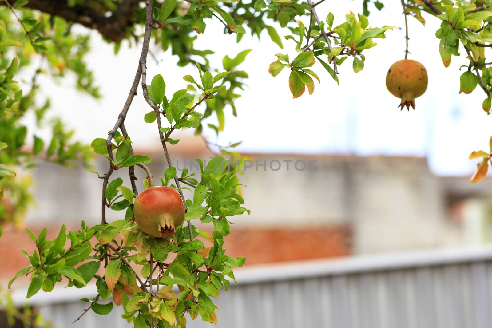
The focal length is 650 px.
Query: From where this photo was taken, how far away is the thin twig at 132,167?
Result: ~0.894 m
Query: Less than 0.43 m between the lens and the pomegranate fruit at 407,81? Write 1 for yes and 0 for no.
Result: 0
